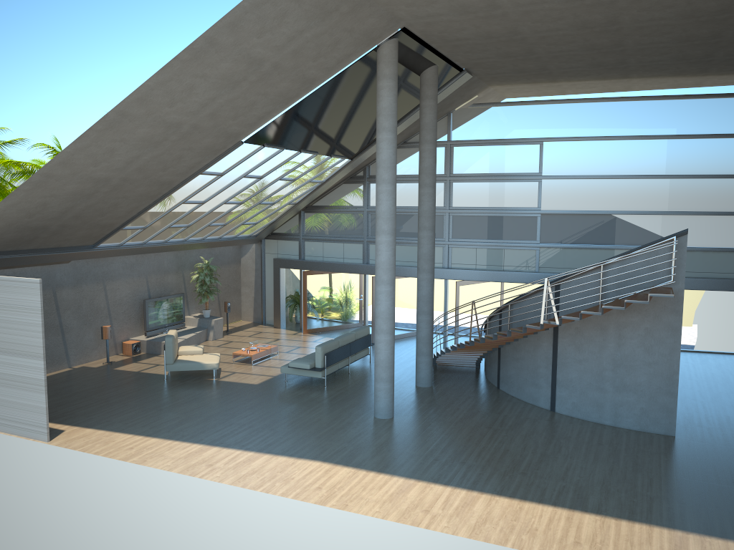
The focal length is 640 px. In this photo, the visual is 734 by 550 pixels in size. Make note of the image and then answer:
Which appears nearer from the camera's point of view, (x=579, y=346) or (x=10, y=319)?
(x=10, y=319)

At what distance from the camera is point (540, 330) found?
12150mm

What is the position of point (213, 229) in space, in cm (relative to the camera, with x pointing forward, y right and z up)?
(1759, -424, 126)

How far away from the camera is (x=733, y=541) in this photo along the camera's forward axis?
301 inches

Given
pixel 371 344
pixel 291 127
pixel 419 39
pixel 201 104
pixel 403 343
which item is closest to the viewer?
pixel 201 104

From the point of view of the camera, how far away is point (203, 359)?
14.7m

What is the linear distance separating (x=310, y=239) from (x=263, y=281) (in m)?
2.57

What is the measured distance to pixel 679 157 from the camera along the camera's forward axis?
1565 cm

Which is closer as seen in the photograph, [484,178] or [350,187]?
[484,178]

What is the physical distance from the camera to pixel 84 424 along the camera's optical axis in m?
11.6

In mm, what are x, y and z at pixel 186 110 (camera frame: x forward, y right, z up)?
(10398, -2961, 2691)

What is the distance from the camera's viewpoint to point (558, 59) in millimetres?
13586

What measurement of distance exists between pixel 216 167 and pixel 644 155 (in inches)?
409

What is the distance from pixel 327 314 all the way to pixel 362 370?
503 cm

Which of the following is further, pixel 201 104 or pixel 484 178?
pixel 484 178

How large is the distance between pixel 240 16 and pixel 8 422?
7950 mm

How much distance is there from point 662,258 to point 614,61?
16.8 ft

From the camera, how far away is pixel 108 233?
14261 mm

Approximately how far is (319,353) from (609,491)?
6.82m

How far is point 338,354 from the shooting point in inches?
573

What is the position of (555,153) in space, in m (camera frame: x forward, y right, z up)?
(16.40, 4.86, 3.14)

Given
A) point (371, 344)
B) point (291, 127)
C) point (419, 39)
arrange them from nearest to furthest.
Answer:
point (419, 39)
point (291, 127)
point (371, 344)

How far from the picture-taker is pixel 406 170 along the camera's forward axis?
18.0 meters
